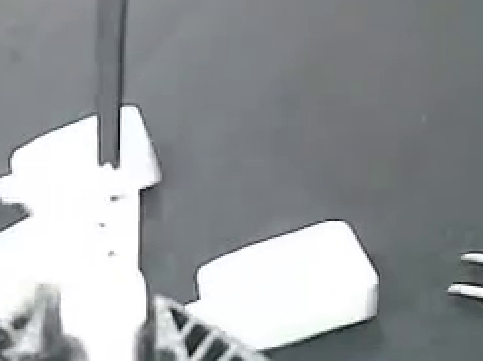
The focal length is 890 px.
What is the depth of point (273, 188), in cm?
33.8
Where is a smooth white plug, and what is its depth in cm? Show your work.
Location: (302, 285)
Edge pixels: (266, 241), (297, 339)
Size in the image = sqrt((297 - 266)^2 + (339 - 241)^2) = 103 px
Real size ≈ 3.4 cm
Distance = focal length * real size / size in the image = 890 * 3.4 / 103 = 29.4 cm
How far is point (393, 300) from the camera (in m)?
0.294
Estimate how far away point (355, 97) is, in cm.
36.1
